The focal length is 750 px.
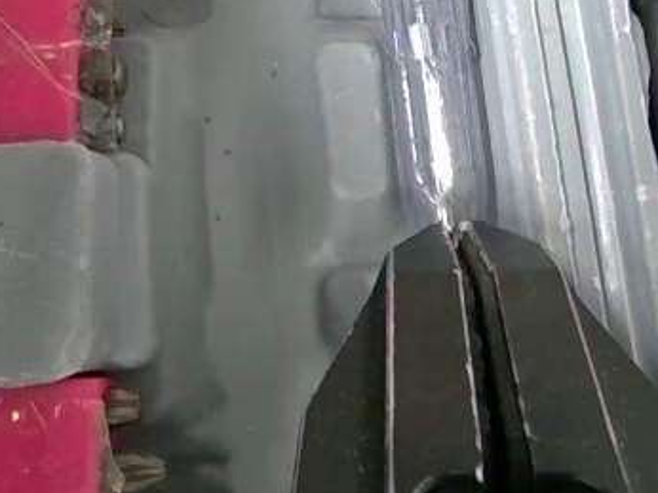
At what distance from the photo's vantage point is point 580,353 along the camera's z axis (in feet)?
0.215

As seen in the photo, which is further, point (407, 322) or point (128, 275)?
point (128, 275)

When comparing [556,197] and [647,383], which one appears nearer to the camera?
[647,383]

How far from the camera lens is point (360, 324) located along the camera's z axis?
78 mm

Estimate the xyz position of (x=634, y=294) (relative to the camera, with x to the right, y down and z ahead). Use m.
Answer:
(0.041, 0.006, 0.097)

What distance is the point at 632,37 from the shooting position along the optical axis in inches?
4.09

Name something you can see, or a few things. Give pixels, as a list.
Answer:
- clear-handled screwdriver (423, 56)

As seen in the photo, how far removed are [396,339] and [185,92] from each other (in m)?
0.058

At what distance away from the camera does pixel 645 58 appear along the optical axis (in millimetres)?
106

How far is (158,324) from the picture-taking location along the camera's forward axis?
4.05 inches

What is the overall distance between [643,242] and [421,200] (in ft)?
0.102

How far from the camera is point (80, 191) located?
0.323 ft

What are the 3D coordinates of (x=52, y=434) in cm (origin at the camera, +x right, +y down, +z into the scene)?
(-3.3, 2.3, 9.4)

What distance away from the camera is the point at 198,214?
0.107 meters

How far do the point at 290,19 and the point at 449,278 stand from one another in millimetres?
52

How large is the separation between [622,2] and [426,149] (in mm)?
36

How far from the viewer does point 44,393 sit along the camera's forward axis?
94mm

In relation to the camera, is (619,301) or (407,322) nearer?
(407,322)
